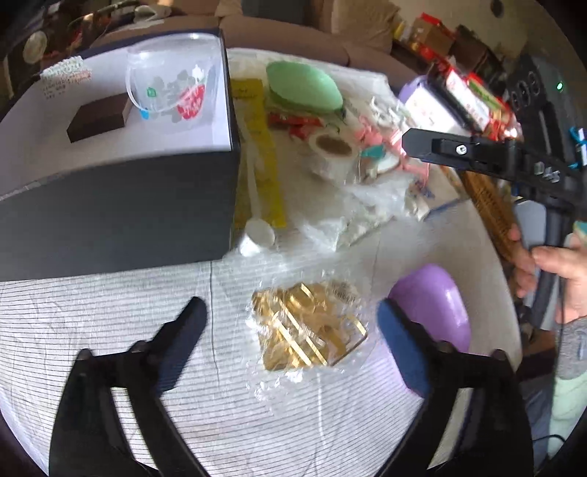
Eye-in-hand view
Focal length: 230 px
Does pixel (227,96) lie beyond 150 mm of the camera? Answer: no
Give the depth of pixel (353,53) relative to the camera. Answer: 852 mm
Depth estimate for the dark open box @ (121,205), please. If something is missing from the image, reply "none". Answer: 89 mm
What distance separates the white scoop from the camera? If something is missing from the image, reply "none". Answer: 178 mm
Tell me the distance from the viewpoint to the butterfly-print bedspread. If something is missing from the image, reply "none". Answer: none
